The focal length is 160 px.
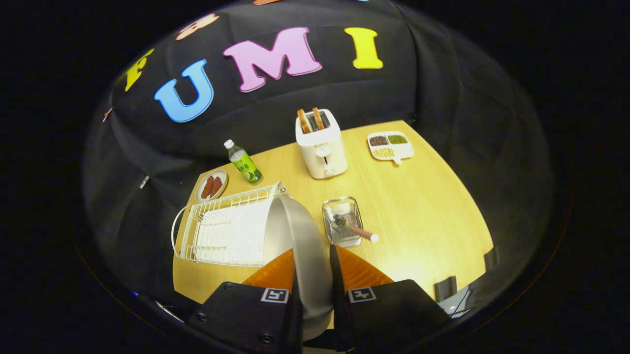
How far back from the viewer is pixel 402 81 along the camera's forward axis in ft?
1.87

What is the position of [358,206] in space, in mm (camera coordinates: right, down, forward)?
(95, 66, 383)

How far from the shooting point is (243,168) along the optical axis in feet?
1.58

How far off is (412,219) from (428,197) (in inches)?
3.64

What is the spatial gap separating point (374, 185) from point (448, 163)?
709 millimetres

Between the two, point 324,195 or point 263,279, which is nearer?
point 263,279

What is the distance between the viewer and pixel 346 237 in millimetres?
342

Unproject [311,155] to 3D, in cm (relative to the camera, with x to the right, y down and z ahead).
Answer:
(-2.1, -8.5, 41.5)

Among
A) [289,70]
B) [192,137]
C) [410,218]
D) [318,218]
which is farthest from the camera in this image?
[192,137]

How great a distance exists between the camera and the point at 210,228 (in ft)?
1.49

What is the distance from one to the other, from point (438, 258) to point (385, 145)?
1.443ft

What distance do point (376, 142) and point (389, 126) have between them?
0.597 ft

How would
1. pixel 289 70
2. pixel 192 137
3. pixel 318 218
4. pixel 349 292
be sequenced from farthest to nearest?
pixel 192 137 → pixel 289 70 → pixel 318 218 → pixel 349 292

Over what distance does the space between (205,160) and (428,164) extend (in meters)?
1.00

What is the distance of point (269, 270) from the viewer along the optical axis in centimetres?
9.3

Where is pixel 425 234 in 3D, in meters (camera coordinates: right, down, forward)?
(0.248, 0.137, 0.302)

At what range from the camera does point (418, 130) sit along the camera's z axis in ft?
2.72

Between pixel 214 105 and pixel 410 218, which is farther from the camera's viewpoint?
pixel 214 105

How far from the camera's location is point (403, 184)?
413mm

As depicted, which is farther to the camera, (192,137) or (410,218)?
(192,137)

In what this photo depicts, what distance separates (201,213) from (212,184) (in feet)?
0.54

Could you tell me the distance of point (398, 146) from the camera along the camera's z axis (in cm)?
49.8

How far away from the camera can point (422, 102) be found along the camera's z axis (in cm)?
65.8
